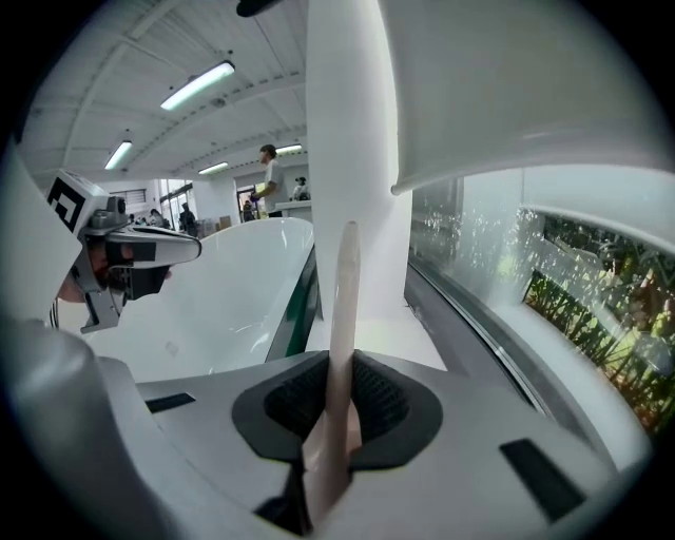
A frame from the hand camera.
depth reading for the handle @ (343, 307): 10.4 centimeters
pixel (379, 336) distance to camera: 37.1 centimeters
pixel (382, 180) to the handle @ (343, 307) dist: 29.1 centimeters
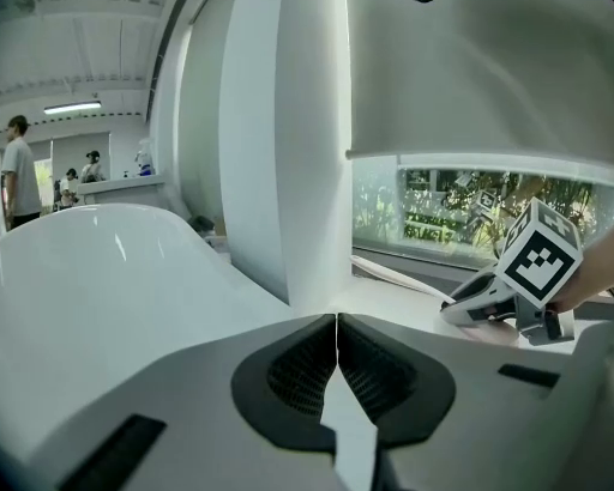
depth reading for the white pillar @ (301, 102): 23.6 centimeters
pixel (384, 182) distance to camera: 57.0 centimeters
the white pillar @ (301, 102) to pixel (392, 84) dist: 17.1 centimeters
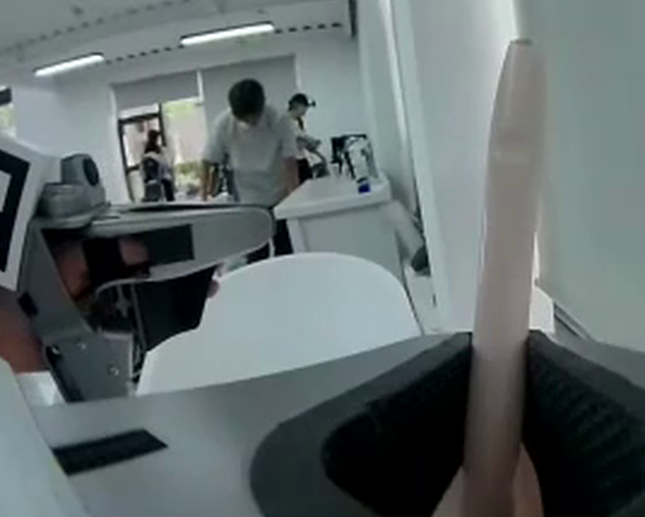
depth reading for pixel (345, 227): 193.3 centimeters
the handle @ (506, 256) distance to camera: 9.4 centimeters
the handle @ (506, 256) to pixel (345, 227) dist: 184.7 centimeters
